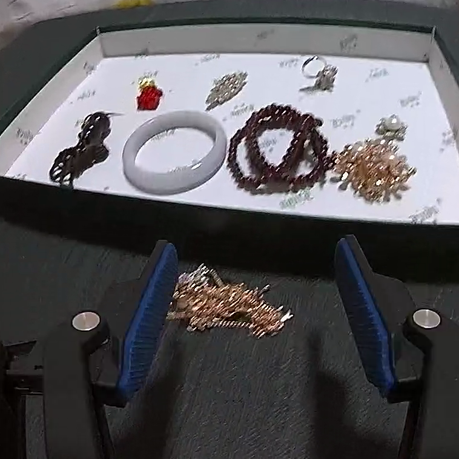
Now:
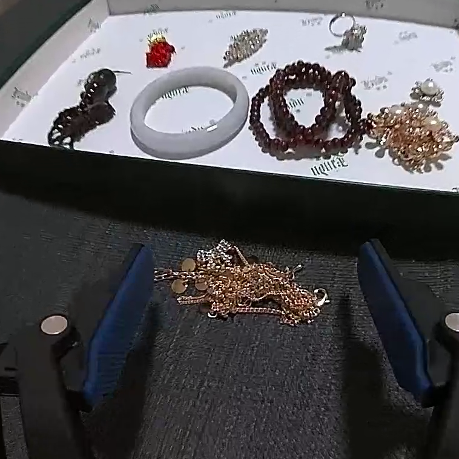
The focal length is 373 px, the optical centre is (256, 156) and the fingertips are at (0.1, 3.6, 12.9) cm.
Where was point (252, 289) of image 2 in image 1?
[225, 306]
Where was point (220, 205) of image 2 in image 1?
[199, 235]
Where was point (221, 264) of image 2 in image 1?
[199, 285]
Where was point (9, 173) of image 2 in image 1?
[14, 207]
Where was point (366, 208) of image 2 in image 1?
[328, 237]
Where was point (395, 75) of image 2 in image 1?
[362, 112]
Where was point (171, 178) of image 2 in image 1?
[157, 212]
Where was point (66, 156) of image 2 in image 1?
[66, 193]
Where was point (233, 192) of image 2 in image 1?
[210, 224]
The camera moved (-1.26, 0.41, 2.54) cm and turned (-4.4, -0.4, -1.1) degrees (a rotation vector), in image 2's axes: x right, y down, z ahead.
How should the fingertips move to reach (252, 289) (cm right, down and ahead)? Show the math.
Match in image 1: (225, 306)
Lens distortion: too large to triangulate
Depth by eye: about 13.8 cm
Right of the camera: about -0.1 cm
Down from the camera: about 5.1 cm
Offset = (right, down, depth) - fingertips = (-0.1, 5.1, 13.8) - (0.1, 3.6, 12.9) = (-0.2, 1.5, 0.9) cm
Between the fingers? maybe
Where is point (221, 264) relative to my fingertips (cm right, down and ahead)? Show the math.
Match in image 1: (199, 285)
Lens distortion: too large to triangulate
Depth by eye: about 14.7 cm
Right of the camera = (x - centre x) * depth / focal length = (221 - 256) * 14.7 / 373 = -1.4 cm
Down from the camera = (y - centre y) * depth / focal length = (264 - 156) * 14.7 / 373 = 4.3 cm
Offset = (right, down, depth) - fingertips = (-1.4, 4.3, 14.7) - (0.1, 3.6, 12.9) = (-1.5, 0.7, 1.8) cm
Between the fingers? no
